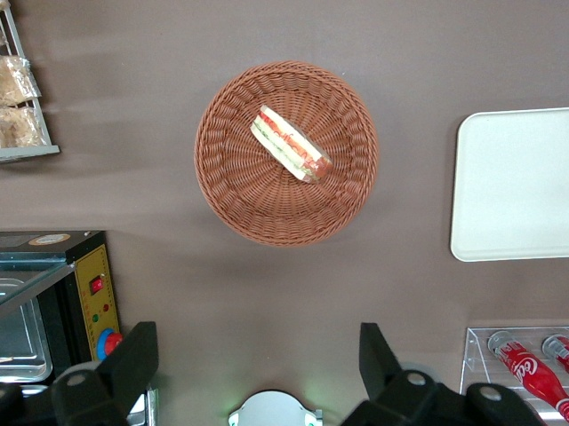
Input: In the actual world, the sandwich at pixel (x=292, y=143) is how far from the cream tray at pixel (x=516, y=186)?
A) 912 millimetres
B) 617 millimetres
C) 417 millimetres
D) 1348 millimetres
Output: C
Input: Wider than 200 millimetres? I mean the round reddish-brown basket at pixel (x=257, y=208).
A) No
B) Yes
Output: B
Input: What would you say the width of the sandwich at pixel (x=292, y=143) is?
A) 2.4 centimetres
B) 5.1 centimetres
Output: B
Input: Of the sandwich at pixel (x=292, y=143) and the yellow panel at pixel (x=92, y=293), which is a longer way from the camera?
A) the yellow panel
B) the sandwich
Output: A
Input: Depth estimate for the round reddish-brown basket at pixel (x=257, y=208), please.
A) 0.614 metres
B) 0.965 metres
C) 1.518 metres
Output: A
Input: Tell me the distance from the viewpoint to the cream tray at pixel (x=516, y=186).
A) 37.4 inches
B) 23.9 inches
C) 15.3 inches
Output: B
